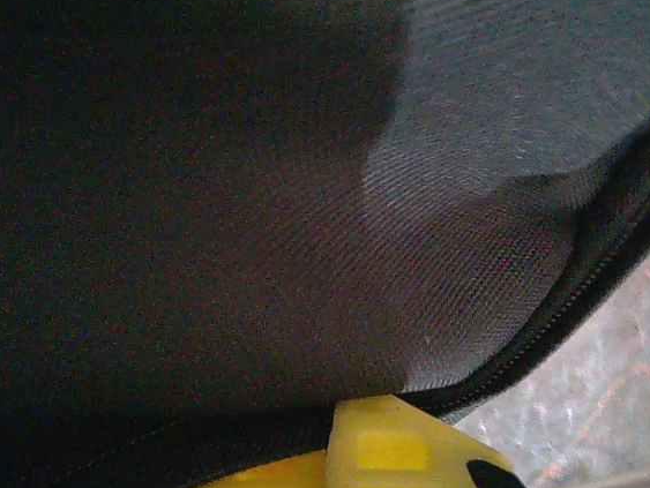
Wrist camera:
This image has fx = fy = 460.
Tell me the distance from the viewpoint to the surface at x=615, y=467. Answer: Around 30.3 cm
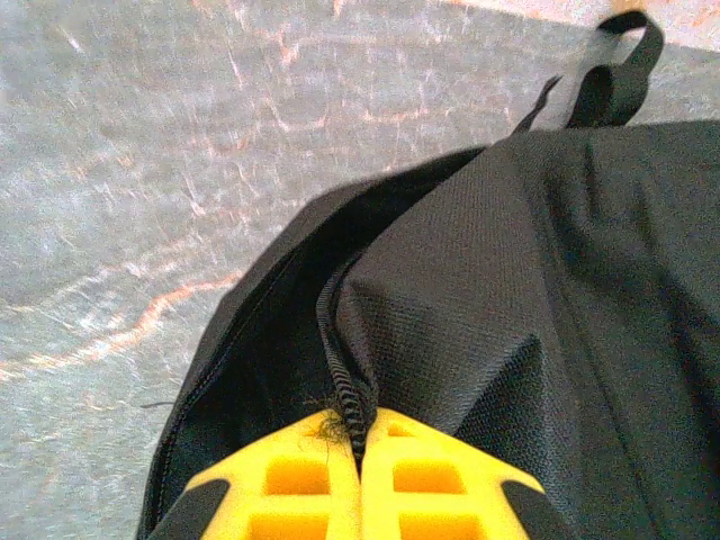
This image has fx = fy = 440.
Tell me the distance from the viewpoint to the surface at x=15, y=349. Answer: Around 21.7 cm
